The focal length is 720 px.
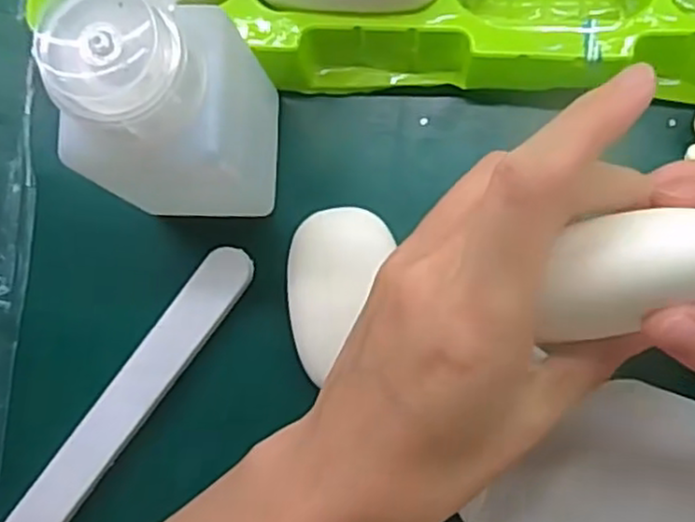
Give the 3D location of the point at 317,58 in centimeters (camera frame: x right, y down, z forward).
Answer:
(-1.1, -7.7, 27.7)

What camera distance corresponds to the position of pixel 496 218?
160mm

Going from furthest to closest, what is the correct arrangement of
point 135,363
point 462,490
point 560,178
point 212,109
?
1. point 135,363
2. point 212,109
3. point 462,490
4. point 560,178

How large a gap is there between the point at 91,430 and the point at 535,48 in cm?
22.0

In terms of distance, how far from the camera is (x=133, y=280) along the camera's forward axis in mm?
294

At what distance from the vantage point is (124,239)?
29.5cm

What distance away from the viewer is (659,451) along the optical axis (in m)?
0.254

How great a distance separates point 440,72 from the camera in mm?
276

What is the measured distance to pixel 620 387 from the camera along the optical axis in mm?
254

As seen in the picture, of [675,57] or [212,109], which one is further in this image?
[675,57]

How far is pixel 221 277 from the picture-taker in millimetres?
281

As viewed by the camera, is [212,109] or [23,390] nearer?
[212,109]

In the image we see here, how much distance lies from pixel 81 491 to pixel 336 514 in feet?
0.443

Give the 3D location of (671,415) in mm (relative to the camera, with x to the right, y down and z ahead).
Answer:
(117, 56, 252)

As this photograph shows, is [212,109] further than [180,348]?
No

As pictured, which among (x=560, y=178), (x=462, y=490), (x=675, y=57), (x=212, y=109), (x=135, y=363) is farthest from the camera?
(x=135, y=363)

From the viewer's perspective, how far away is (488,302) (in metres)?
0.164

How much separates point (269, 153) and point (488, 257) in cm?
13.7

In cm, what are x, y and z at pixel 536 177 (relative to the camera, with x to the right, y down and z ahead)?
(4.2, -1.8, 15.6)

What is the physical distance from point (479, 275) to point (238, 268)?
13.9 centimetres

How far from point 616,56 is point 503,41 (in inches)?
1.56

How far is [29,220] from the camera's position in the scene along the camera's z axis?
0.956ft
